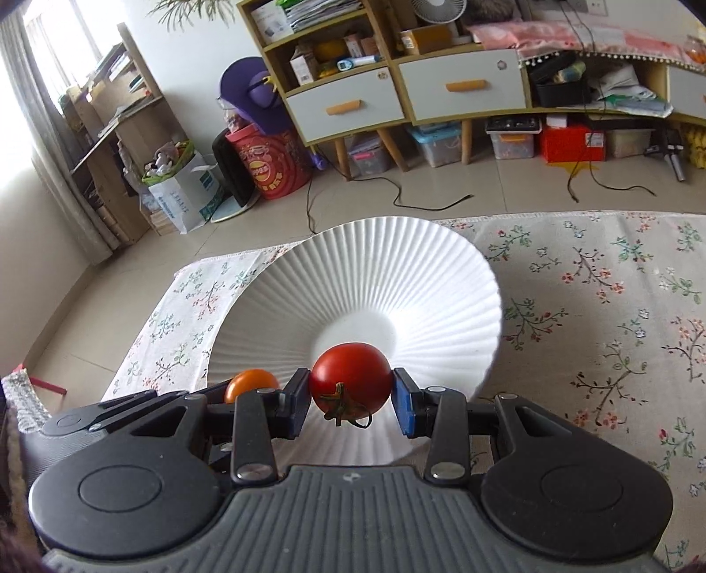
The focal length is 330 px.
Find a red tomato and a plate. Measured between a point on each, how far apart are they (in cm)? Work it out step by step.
Red tomato: pixel (351, 377), depth ≈ 12.3 cm
Plate: pixel (400, 285), depth ≈ 24.8 cm
Gap across the image ≈ 5.5 cm
Depth gap = 24.8 − 12.3 = 12.5 cm
Straight-line distance = √(gap across the image² + depth gap²) = √(5.5² + 12.5²) = 13.7 cm
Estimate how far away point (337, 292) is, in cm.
27.3
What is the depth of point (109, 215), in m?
1.670
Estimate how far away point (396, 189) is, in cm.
104.8
